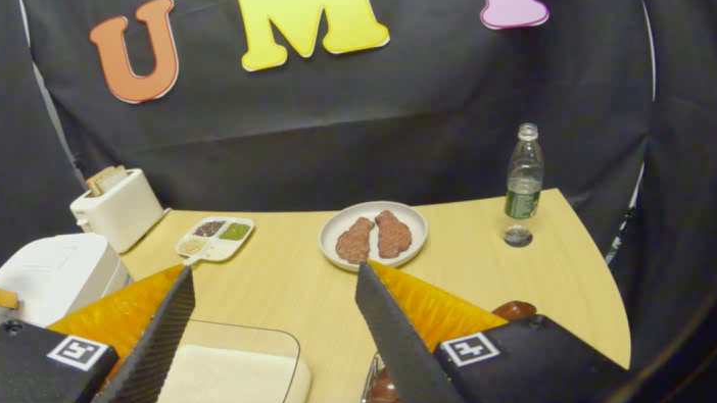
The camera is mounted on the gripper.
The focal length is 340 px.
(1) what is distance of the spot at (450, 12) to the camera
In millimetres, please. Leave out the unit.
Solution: 580
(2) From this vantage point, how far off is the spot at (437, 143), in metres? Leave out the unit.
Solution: 0.733
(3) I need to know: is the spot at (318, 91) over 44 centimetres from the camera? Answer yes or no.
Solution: Yes.
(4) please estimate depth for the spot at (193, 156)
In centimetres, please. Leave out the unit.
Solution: 78.1
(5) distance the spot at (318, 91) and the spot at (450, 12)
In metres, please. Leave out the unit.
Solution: 0.370
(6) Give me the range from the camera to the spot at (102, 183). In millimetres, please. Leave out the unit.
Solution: 580
